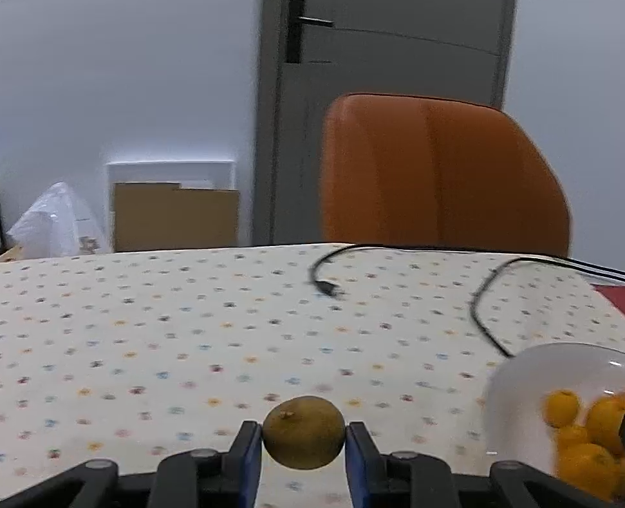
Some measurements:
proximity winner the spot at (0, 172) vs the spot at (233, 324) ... The spot at (233, 324)
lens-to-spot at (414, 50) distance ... 1.6 meters
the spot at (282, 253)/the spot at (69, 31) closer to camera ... The spot at (282, 253)
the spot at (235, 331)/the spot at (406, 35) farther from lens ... The spot at (406, 35)
